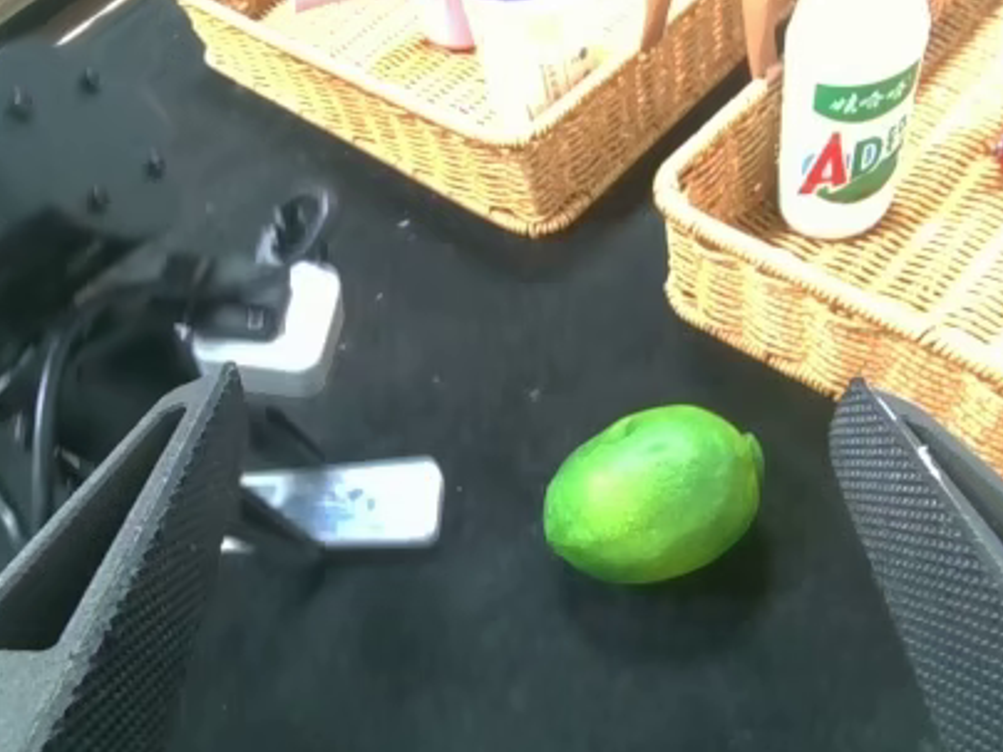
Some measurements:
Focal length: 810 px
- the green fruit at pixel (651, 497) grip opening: 77 millimetres.
